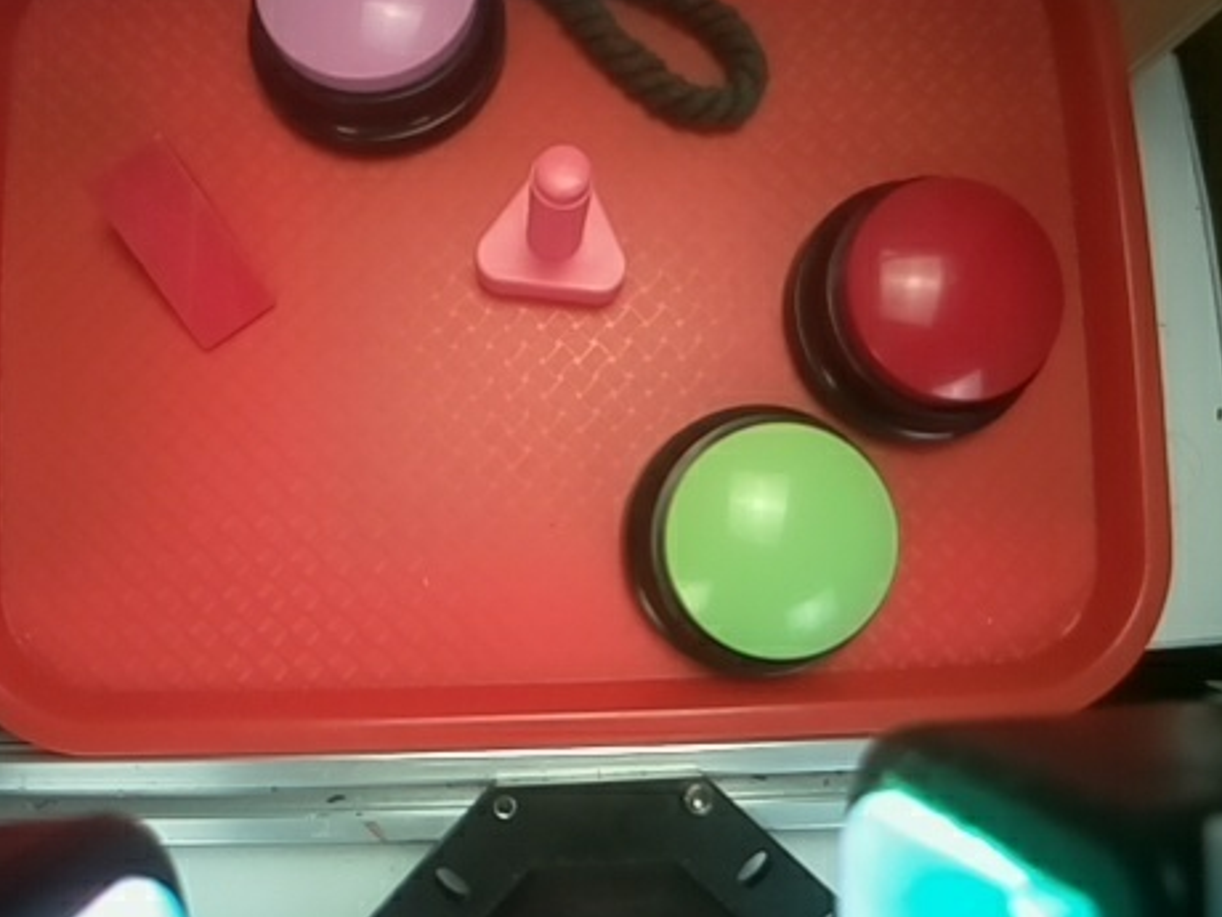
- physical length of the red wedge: 2.6in
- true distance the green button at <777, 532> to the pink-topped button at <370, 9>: 7.9in
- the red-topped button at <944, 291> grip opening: 2.9in
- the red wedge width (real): 1.3in
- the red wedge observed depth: 11.3in
